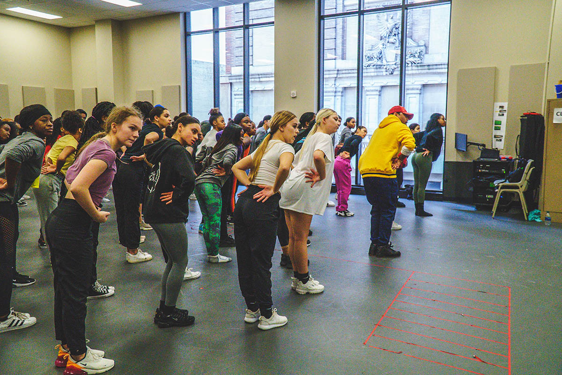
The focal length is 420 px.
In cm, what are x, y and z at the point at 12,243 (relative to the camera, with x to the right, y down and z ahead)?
(-186, 39, 294)

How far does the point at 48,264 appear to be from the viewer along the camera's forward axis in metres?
4.37

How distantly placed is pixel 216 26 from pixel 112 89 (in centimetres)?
355

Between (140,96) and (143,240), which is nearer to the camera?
(143,240)

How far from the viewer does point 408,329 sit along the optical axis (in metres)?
2.97

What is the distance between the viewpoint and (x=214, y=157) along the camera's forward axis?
14.4 feet

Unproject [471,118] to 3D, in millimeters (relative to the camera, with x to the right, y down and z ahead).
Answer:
(3609, -1310, 8023)

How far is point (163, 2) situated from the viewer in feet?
33.5

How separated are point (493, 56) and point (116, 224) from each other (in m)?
7.13

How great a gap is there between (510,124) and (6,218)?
780 cm

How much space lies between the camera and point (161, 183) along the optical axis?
9.20 ft

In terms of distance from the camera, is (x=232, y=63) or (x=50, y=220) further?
(x=232, y=63)

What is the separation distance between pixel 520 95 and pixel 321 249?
5097 millimetres

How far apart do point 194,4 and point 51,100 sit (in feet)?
18.4

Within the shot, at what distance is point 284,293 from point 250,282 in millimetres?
725

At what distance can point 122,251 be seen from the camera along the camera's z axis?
4.88 m

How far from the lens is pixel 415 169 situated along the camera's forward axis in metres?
6.98

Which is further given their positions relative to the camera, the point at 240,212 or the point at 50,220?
the point at 240,212

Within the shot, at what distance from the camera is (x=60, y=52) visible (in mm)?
12867

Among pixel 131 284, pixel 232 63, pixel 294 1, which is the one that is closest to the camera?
pixel 131 284

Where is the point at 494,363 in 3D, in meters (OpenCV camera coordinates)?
(1.28, 1.06, 2.54)

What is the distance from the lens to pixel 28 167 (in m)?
3.02

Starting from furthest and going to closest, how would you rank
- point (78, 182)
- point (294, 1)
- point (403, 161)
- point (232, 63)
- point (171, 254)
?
point (232, 63) > point (294, 1) > point (403, 161) > point (171, 254) > point (78, 182)
